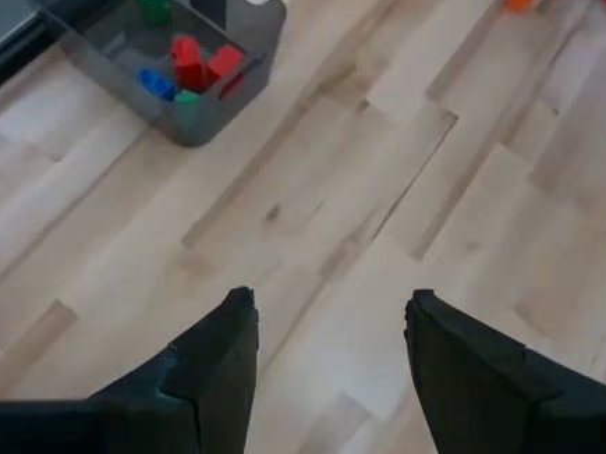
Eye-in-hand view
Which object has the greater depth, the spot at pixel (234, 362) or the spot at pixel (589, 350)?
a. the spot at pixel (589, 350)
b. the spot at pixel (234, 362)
a

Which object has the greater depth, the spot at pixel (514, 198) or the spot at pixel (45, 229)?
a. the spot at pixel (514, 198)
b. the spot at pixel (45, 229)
a

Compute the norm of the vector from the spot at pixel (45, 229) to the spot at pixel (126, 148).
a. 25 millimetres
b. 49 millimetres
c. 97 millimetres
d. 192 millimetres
c

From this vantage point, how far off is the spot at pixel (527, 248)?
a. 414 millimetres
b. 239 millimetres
a

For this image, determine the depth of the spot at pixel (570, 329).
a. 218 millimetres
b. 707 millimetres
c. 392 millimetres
c

